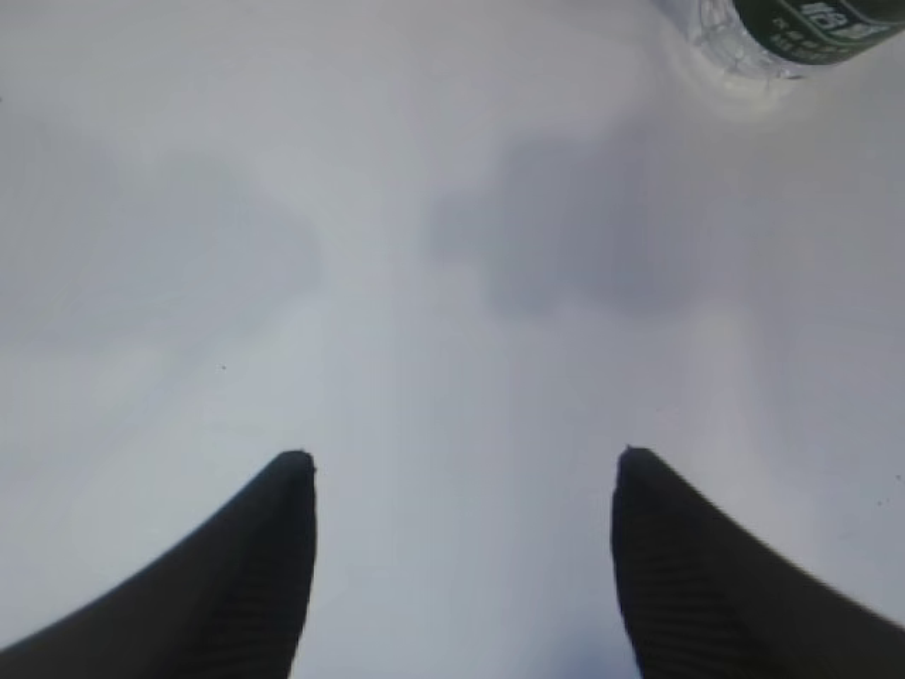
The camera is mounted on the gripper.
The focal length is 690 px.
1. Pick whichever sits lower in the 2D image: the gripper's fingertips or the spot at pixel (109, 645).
The spot at pixel (109, 645)
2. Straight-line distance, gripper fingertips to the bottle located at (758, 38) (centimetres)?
Roughly 18.9 cm
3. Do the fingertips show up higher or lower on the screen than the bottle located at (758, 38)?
Lower
